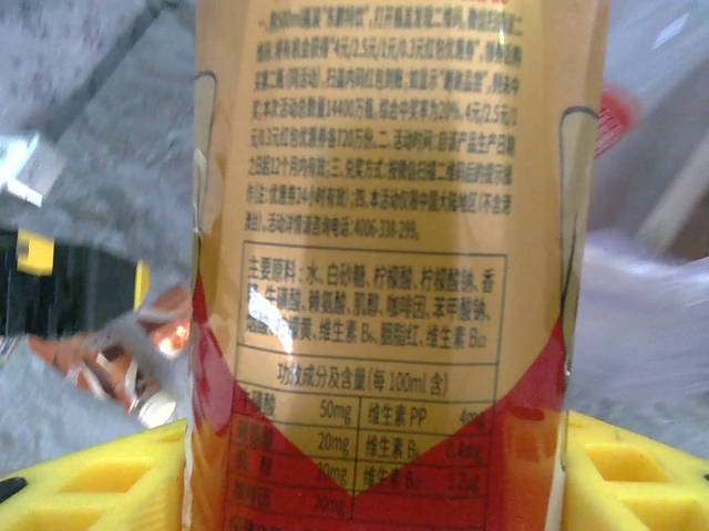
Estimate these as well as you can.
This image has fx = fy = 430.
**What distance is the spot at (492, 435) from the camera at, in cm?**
roughly 5.9 cm

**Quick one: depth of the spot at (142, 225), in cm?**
roughly 54.4 cm

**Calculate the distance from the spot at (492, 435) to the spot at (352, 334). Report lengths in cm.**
roughly 2.4 cm

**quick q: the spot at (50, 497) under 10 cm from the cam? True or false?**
true

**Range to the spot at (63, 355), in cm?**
roughly 42.5 cm

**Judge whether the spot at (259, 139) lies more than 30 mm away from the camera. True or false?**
true

